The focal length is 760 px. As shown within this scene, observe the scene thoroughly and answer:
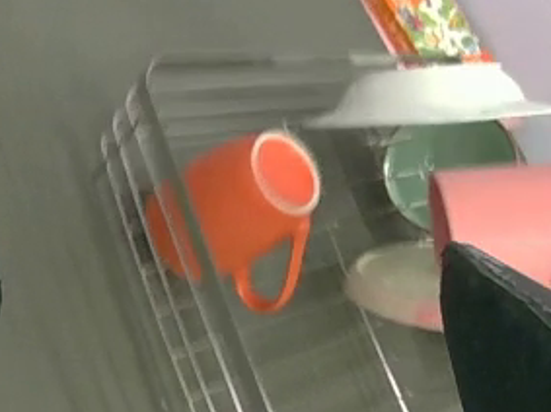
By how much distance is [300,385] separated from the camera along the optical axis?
1.955 ft

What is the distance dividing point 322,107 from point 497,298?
2.122ft

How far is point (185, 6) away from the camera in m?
0.686

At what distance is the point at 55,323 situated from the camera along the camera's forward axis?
0.481 m

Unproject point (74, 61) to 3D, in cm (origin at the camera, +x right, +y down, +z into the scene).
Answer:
(-15.6, -11.2, 57.5)

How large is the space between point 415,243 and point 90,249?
0.961 ft

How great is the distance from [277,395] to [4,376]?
0.697 feet

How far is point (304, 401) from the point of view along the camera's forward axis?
592 mm

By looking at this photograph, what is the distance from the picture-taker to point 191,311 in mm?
555

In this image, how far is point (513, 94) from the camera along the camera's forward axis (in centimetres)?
59.8

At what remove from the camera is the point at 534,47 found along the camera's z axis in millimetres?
1004

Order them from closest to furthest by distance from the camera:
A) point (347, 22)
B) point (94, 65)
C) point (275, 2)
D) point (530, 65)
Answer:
point (94, 65), point (275, 2), point (347, 22), point (530, 65)

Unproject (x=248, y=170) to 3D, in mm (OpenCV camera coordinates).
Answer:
(-17, -22, 466)

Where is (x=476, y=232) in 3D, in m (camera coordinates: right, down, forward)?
(0.093, 0.012, 0.366)

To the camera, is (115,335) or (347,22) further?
(347,22)

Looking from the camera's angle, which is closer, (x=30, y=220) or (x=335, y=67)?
(x=30, y=220)

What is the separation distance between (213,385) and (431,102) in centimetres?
25.9

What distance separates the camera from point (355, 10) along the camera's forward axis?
0.877m

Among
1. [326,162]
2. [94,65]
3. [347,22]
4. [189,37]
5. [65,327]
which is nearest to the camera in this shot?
[65,327]

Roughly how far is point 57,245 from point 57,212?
0.080 ft

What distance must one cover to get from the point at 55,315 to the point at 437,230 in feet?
0.816

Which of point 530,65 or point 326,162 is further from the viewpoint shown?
point 530,65

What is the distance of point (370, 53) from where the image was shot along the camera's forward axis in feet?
2.814
